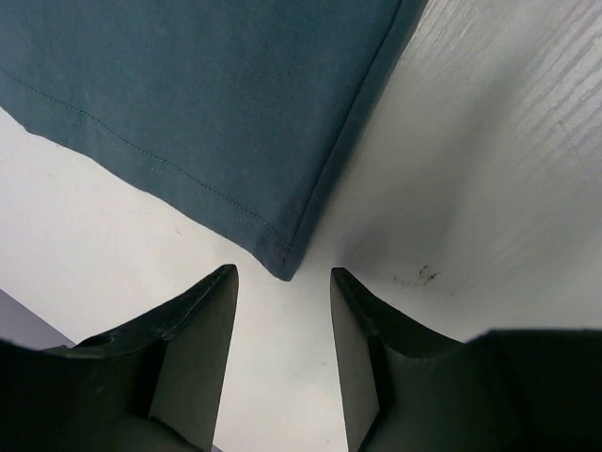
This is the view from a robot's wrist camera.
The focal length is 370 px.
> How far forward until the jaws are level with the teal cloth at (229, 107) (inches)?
1.4 inches forward.
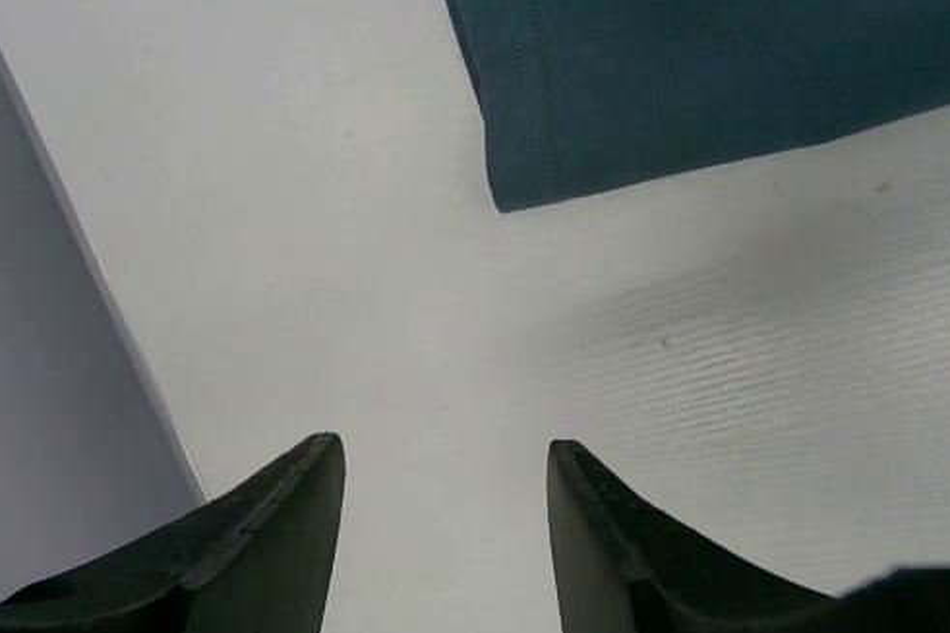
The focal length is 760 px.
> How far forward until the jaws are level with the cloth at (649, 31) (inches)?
4.6 inches forward.
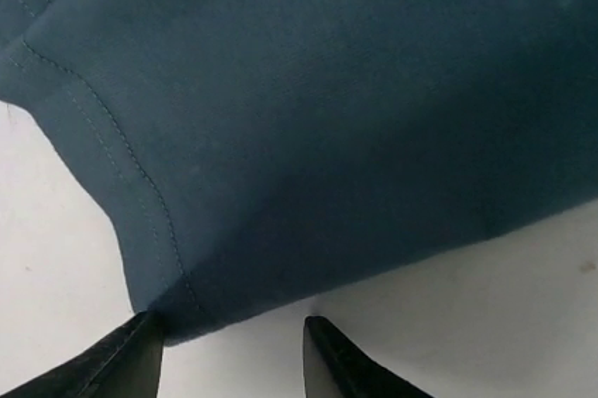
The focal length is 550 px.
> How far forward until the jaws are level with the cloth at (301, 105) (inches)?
0.6 inches forward.
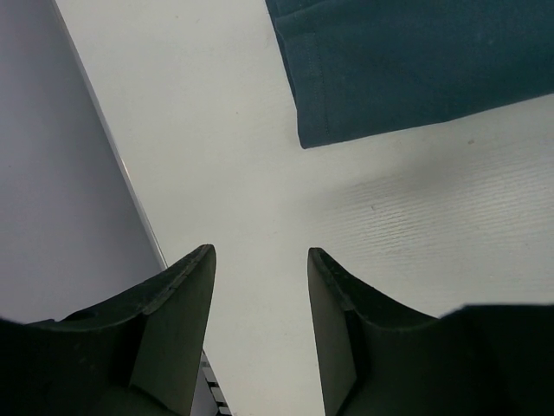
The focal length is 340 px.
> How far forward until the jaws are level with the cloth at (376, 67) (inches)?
4.8 inches forward.
